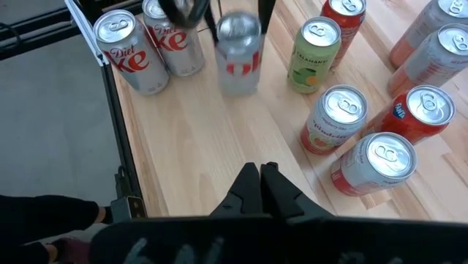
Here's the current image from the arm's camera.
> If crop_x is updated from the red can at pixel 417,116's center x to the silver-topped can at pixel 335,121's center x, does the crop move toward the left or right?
Left
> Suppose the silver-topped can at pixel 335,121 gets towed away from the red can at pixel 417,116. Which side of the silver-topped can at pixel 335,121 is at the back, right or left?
Right
